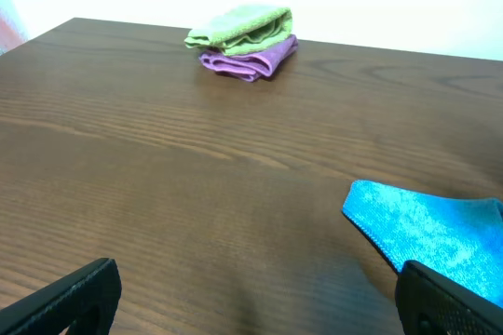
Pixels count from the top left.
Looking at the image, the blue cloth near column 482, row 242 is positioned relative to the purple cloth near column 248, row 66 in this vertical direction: down.
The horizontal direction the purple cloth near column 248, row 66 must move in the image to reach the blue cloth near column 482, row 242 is right.
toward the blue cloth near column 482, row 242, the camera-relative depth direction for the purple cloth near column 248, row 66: closer
